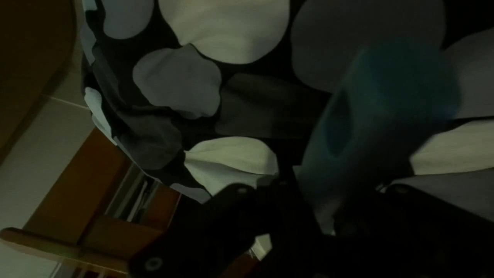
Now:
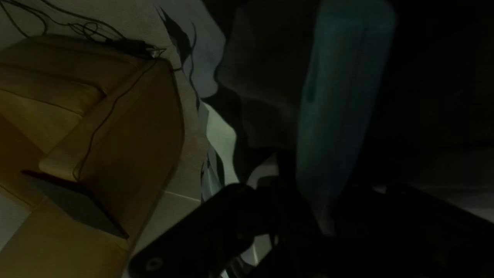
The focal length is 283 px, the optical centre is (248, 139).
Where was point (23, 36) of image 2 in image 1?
out of view
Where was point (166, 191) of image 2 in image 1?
[54, 97]
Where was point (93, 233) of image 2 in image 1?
out of view
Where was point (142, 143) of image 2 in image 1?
[14, 13]
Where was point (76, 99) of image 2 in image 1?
out of view
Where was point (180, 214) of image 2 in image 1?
[72, 123]
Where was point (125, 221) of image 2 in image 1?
out of view
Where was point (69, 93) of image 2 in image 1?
out of view
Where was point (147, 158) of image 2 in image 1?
[22, 37]
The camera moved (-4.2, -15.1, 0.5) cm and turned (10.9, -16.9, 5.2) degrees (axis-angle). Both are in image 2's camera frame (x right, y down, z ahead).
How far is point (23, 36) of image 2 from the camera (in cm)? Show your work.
In image 1: out of view, so can't triangulate
Depth by eye ≈ 119.4 cm
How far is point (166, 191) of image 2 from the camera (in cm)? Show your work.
In image 1: (54, 97)
Lens distortion: small
With the camera's turn undone = (54, 97) rotated by (-10.9, 16.9, -5.2) degrees = (159, 165)
Disparity in y = 165 − 191 = -26 px
Pixels from centre = 165 − 139 = 26 px
Depth = (focal length × move down − pixels from centre × move ahead) / disparity = (283 × (-15.1) − 26 × 0.5) / (-26) = (-4273.3 − 13) / (-26) = -4286.3 / (-26) = 164.9 cm
